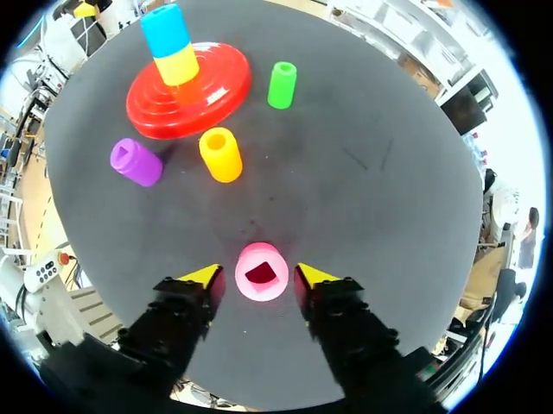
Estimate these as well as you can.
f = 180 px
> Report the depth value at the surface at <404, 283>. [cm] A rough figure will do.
~16 centimetres
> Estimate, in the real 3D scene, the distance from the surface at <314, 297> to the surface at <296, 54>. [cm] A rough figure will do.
~30 centimetres
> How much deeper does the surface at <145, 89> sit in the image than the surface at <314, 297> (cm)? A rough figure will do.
~9 centimetres
